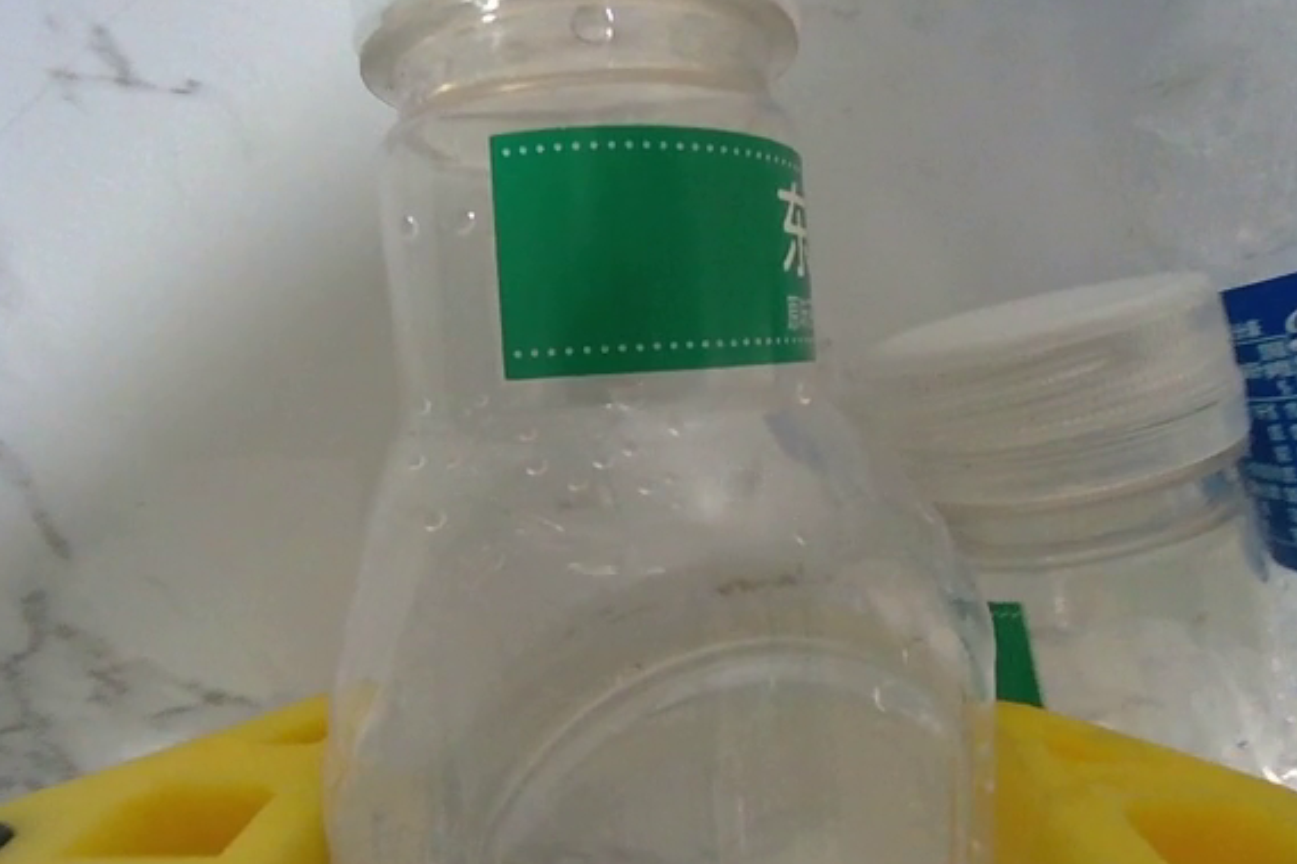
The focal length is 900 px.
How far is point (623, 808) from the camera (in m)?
0.07
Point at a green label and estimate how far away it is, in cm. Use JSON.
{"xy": [650, 242], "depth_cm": 7.5}
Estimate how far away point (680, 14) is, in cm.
8.1
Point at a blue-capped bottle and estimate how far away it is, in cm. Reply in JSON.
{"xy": [1243, 71], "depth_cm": 13.9}
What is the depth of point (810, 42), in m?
0.12
